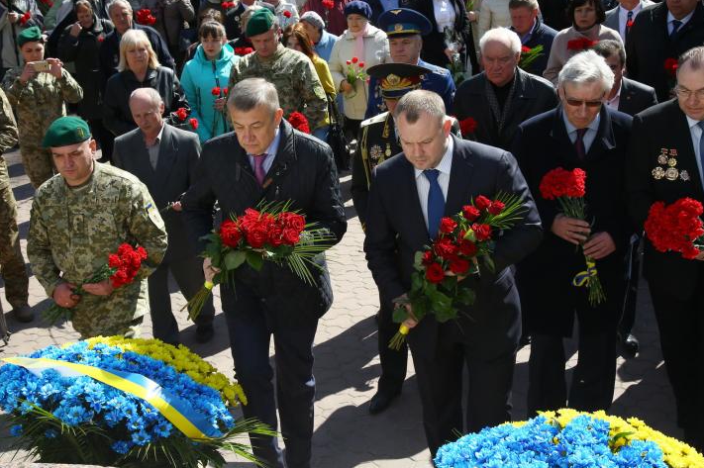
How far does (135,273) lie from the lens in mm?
5442

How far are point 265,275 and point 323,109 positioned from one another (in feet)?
11.2

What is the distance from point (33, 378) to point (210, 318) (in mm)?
3686

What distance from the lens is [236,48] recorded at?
33.1 feet

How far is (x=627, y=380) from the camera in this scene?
6472 millimetres

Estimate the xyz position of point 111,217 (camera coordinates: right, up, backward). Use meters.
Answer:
(-1.47, 0.10, -5.55)

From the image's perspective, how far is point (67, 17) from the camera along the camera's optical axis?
38.7 feet

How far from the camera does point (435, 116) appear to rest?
4.57 meters

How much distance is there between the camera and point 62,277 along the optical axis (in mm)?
5675

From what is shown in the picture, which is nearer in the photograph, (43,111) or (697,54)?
(697,54)

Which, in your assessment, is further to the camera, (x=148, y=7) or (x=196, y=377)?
(x=148, y=7)

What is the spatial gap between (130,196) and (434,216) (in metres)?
1.95

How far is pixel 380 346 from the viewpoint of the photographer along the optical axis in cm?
647

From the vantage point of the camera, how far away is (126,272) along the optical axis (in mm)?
5359

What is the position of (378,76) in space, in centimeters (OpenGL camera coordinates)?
(19, 111, -643)

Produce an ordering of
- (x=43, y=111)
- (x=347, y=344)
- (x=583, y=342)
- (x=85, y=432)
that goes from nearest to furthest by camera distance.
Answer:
(x=85, y=432), (x=583, y=342), (x=347, y=344), (x=43, y=111)

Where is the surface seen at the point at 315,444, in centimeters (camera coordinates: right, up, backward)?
(-24, -136, -594)

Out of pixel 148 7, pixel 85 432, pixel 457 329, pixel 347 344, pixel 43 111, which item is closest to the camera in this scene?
pixel 85 432

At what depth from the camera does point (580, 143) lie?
18.2ft

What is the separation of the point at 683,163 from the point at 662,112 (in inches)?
12.8

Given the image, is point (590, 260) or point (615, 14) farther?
point (615, 14)

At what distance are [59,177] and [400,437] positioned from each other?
2.72m

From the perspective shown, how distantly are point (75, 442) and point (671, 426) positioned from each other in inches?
151
